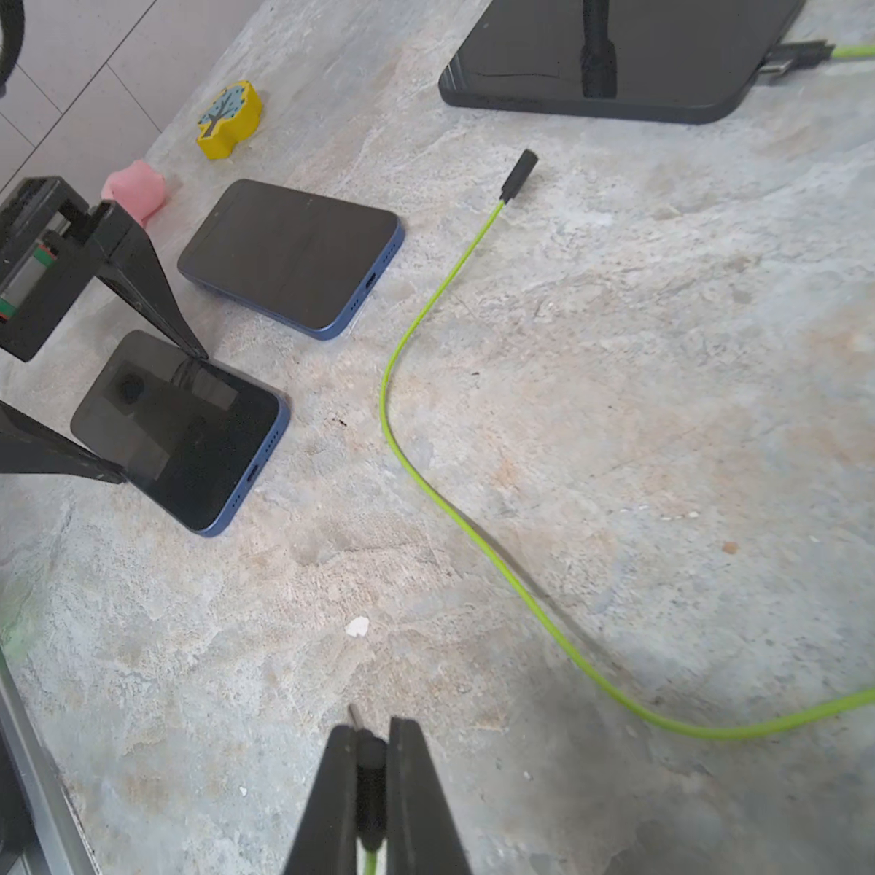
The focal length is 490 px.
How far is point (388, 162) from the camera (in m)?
0.278
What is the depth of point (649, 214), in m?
0.192
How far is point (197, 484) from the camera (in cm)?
23.6
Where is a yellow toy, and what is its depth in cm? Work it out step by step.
Pixel: (230, 119)
Endpoints: (202, 148), (257, 93)
Span in pixels = √((257 − 202)² + (148 − 93)²) = 78 px
Physical span ≈ 5.5 cm
Distance from the camera = focal length × physical span / span in pixels = 490 × 5.5 / 78 = 34.6 cm
